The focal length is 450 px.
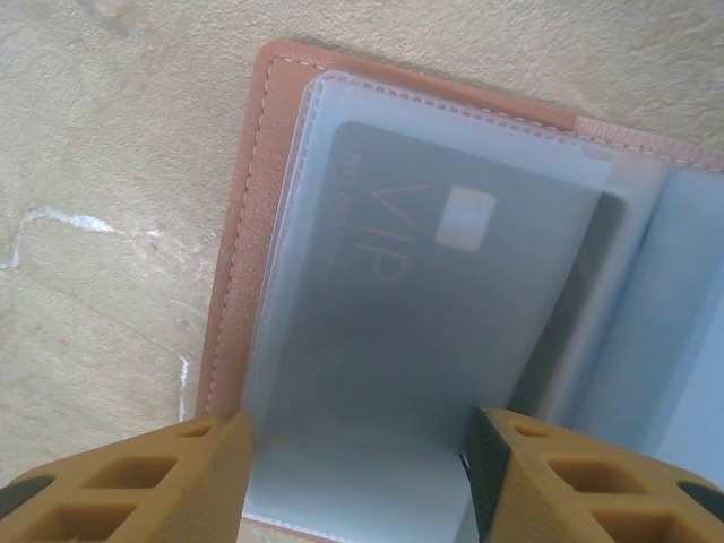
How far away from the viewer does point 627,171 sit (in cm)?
8.3

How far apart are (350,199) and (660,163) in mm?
58

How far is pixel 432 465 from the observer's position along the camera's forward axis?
0.099 meters

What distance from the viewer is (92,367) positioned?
0.104 metres

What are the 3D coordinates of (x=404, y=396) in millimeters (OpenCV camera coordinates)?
(10, 27, 95)

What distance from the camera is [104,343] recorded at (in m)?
0.102

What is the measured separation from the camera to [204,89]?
0.087 meters

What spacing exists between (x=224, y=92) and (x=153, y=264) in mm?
39

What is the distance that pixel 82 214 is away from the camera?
0.096 m

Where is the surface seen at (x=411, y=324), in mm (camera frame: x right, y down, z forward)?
(11, 11, 92)

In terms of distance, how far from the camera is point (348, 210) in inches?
3.49

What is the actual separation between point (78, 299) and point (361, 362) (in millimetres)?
66

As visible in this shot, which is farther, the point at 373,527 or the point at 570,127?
the point at 373,527

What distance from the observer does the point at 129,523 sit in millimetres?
54

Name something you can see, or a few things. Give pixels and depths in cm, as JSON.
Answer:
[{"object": "open card holder", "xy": [235, 226], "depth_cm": 9.2}, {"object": "dark credit card", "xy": [453, 306], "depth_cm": 9.0}, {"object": "worktop", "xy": [102, 170], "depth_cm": 9.3}, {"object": "translucent sleeve", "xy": [339, 125], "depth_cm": 8.6}]

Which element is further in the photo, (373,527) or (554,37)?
(373,527)

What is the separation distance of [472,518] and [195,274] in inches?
3.28
